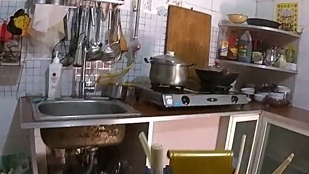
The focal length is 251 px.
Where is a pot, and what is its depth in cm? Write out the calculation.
Pixel: (170, 69)
Edge pixels: (169, 51), (169, 85)
Size in the image = 85 - 51 = 34 px
Actual size ≈ 21.1 cm
Depth = focal length · actual size / size in the image = 251 · 21.1 / 34 = 155.8 cm
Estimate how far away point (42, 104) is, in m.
1.252
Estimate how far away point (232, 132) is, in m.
1.587
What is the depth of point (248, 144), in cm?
170.9
